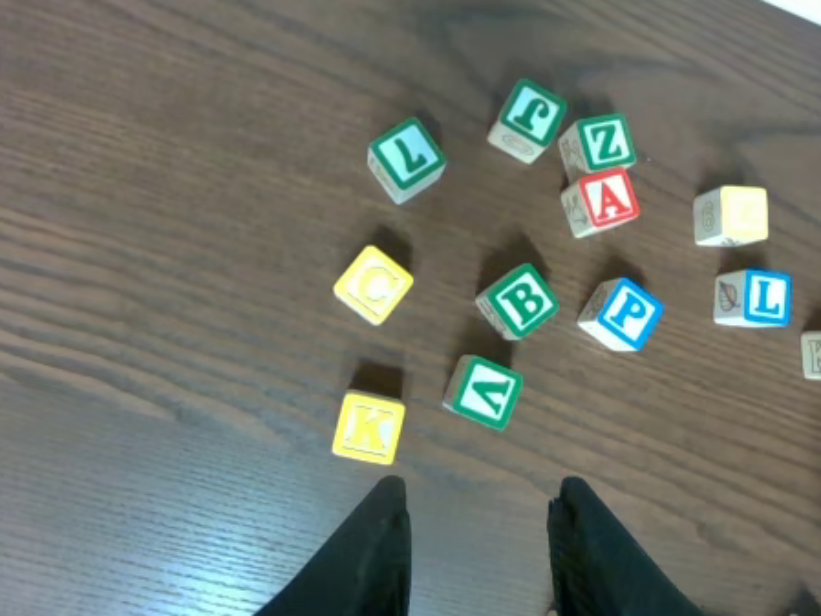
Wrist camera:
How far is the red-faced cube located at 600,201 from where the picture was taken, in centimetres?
33 cm or so.
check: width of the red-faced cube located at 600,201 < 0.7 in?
no
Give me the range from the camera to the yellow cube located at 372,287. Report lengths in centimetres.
The depth is 30 cm.
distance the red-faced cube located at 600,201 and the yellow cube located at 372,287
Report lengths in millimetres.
roughly 132 mm
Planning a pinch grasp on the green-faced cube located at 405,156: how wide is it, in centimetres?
That'd be about 3 cm.
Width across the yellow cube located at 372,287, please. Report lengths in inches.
Somewhere near 1 in.
